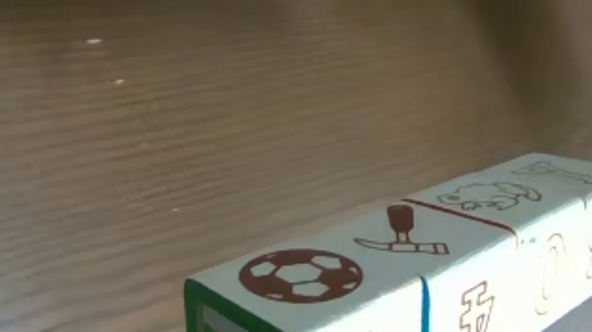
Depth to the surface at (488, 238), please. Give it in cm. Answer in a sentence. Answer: It's 12.3 cm away.
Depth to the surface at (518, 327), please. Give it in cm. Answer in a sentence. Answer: It's 13.2 cm away.
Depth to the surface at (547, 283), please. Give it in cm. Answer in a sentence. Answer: It's 13.7 cm away.
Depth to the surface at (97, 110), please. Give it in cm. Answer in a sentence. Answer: It's 22.4 cm away.
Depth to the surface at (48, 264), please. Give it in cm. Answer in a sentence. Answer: It's 21.5 cm away.
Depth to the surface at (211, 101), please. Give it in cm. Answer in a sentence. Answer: It's 26.2 cm away.
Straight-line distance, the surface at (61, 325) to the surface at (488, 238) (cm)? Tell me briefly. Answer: Just about 16.5 cm.
